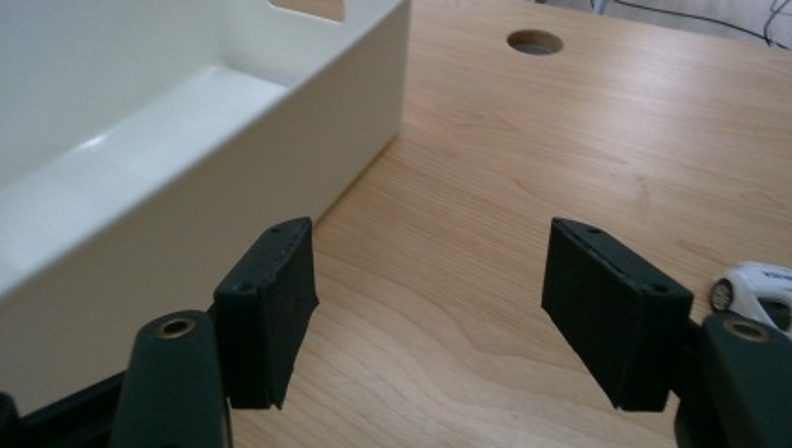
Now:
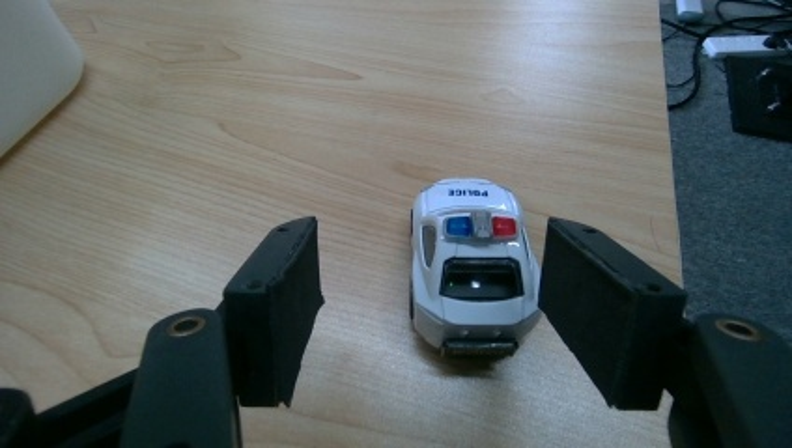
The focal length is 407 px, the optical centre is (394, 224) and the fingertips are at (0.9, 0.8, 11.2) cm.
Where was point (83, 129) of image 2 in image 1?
[405, 168]
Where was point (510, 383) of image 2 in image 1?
out of view
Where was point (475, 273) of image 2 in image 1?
out of view
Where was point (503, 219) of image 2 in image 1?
out of view
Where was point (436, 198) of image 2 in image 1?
[755, 277]
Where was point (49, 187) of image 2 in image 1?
[392, 209]
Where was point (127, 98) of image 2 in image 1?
[434, 148]
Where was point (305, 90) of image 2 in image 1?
[580, 165]
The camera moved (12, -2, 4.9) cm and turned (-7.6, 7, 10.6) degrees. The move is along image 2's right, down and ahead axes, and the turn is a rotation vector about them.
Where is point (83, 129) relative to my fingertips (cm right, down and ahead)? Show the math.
Match in image 1: (405, 168)
Lens distortion: small
With the camera's turn undone = (405, 168) rotated by (7.6, -7, -10.6) degrees = (339, 115)
Shift in x = 339 − 83 = 256 px
Pixels from centre = 339 − 394 = -55 px
Depth = (focal length × move right − pixels from centre × move ahead) / shift = (407 × 12 − (-55) × 4.9) / 256 = (4884 − (-269.5)) / 256 = 5153.5 / 256 = 20.1 cm
Right of the camera ≈ -15.6 cm
Down from the camera ≈ -4.8 cm
Offset = (right, down, depth) − fingertips = (-15.6, -4.8, 20.1) − (0.9, 0.8, 11.2) = (-16.5, -5.6, 8.9) cm
Is that point where the fingertips would close? no
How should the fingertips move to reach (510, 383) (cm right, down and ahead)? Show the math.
Match in image 1: out of view, so can't triangulate
Depth ≈ 13.1 cm
Right of the camera = (x − centre x) × depth / focal length = (510 − 394) × 13.1 / 407 = 3.7 cm
Down from the camera = (y − centre y) × depth / focal length = (383 − 224) × 13.1 / 407 = 5.1 cm
Offset = (right, down, depth) − fingertips = (3.7, 5.1, 13.1) − (0.9, 0.8, 11.2) = (2.8, 4.3, 1.9) cm
Is that point where the fingertips would close? no
